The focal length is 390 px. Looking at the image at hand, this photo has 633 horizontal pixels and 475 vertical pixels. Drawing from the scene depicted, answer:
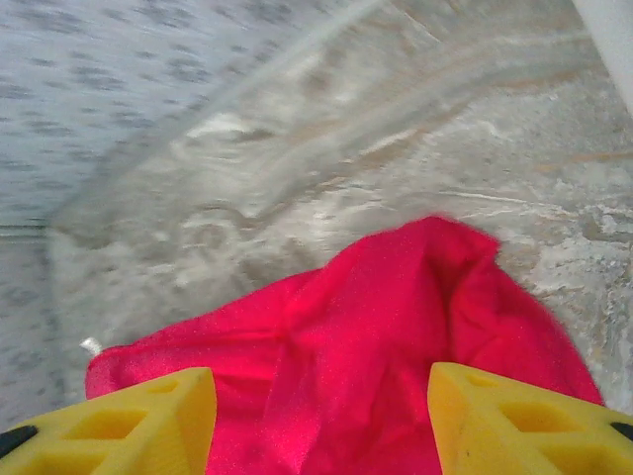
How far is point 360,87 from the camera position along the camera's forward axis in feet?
1.058

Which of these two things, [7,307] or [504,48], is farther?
[7,307]

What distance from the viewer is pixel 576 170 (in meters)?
0.237

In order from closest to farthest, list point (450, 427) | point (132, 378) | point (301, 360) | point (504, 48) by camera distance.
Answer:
point (450, 427) < point (504, 48) < point (301, 360) < point (132, 378)

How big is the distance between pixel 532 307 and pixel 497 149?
107 mm

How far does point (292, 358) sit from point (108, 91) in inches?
12.98

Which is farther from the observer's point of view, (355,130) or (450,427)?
(355,130)

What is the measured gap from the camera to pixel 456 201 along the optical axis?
10.99 inches

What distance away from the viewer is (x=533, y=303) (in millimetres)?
246

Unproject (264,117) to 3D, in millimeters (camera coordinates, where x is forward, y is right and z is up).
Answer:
(384, -53, 120)

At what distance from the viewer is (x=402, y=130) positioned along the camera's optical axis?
30.2cm

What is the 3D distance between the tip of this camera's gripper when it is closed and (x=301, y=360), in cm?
23.0

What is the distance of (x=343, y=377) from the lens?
266 millimetres

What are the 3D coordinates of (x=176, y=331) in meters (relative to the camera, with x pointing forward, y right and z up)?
(0.427, -0.157, -0.103)

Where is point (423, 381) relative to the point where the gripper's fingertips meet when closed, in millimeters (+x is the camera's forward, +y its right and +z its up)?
(164, 70, -61)

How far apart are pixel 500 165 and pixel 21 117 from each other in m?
0.472

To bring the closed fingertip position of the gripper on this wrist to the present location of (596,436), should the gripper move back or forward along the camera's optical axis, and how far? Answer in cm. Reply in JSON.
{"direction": "back", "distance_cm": 3.4}

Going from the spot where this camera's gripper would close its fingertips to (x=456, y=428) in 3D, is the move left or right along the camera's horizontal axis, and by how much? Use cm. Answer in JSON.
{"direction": "right", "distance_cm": 2.7}

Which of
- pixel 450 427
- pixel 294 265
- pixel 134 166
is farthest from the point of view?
pixel 134 166

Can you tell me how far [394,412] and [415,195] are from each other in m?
0.157

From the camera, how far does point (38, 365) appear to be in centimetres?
69.2

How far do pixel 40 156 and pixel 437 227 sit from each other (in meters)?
0.509

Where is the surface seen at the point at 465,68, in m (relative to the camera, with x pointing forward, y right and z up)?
(0.274, 0.105, 0.121)

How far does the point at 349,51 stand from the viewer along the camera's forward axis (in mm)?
328

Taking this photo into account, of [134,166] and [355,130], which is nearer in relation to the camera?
[355,130]

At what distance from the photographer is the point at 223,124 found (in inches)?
16.49

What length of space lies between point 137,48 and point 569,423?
1.334 ft
